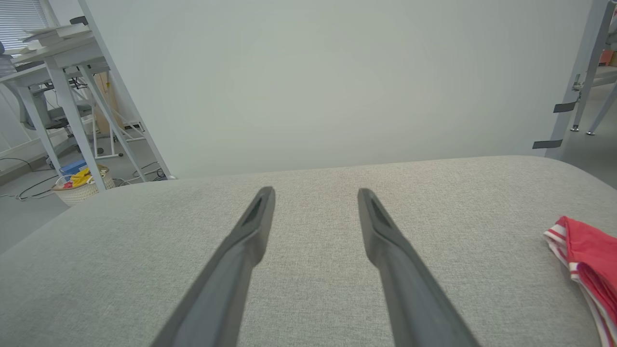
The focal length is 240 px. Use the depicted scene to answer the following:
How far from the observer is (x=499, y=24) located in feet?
1.55

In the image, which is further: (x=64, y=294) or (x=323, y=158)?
(x=323, y=158)

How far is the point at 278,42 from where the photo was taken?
1.896ft

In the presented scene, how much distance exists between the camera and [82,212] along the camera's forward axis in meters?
0.50

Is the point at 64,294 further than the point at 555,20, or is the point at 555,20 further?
the point at 555,20

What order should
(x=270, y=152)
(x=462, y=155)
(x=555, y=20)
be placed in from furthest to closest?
(x=270, y=152)
(x=462, y=155)
(x=555, y=20)

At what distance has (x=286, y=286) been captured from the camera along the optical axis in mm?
252

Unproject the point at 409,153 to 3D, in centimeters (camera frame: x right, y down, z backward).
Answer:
(28.7, -5.5, -66.2)

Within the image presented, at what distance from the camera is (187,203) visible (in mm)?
440

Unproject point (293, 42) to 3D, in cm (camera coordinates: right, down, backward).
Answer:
(-3.4, -31.6, -57.1)

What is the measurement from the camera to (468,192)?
1.115ft

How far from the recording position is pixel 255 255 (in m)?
0.09

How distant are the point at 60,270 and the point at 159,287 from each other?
0.21m

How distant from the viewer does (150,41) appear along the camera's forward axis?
0.64 meters

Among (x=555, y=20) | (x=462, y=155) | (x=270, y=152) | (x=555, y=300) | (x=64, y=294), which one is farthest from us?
(x=270, y=152)

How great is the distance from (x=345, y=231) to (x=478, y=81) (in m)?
0.51

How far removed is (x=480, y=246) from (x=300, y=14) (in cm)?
56.6

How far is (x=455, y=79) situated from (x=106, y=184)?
1645 mm

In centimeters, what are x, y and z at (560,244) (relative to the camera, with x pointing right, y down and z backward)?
(26.0, 7.4, -22.9)

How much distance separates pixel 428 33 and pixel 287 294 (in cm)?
58.3

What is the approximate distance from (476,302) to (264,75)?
0.62 meters

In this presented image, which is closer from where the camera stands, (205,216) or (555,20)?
(205,216)

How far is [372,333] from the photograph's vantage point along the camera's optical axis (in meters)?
0.20
